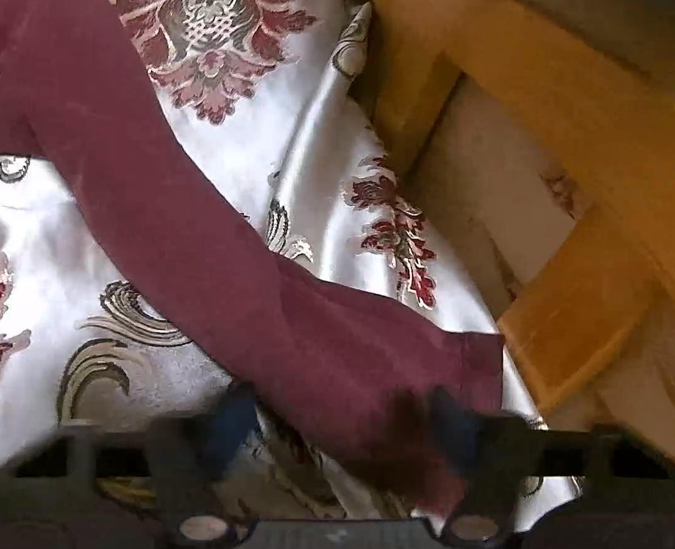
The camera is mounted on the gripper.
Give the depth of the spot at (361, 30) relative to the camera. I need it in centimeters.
About 29 cm.

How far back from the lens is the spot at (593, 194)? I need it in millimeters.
158 mm from the camera.

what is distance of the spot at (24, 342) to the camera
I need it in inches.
It's 5 in away.

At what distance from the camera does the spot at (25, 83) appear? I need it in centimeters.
21 cm or so.

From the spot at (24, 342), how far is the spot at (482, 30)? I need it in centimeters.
Around 26 cm, point to point.

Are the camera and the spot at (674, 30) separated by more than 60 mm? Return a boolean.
true

